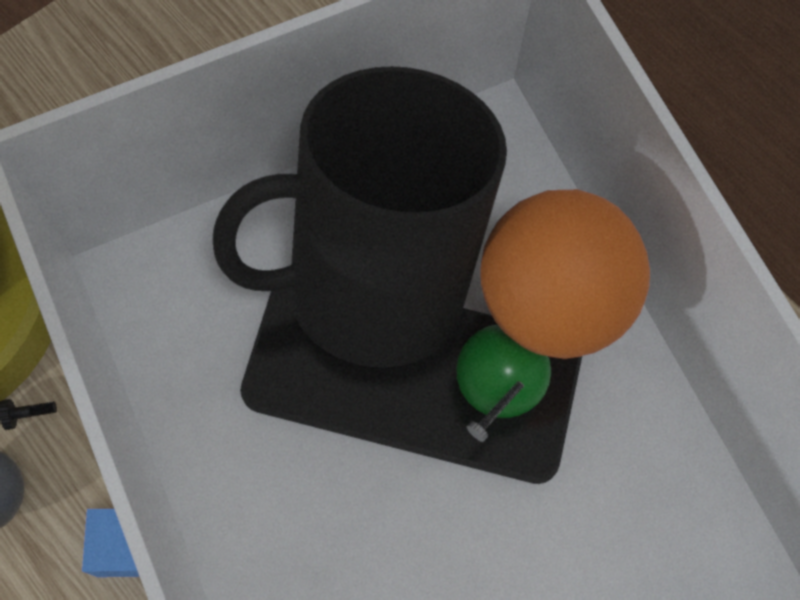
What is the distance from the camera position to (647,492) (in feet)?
1.632

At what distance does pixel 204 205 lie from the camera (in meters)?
0.544

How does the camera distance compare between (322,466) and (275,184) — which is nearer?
(275,184)

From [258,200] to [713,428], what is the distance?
0.804 feet

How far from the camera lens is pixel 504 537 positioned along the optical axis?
19.26 inches

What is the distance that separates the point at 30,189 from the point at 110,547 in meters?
0.160

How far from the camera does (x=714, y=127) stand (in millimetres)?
1325

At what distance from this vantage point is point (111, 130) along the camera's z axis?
451mm

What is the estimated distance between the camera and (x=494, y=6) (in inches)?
19.61

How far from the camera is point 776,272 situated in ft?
4.130

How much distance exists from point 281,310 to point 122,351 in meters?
0.080

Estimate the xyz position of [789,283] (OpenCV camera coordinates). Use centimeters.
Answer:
(46.1, -2.0, 125.4)

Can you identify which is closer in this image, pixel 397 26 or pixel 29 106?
pixel 397 26

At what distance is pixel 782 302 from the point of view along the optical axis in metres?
0.406

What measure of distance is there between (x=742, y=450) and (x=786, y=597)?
0.069 metres

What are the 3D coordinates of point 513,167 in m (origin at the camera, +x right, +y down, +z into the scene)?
(0.059, -0.069, 0.555)
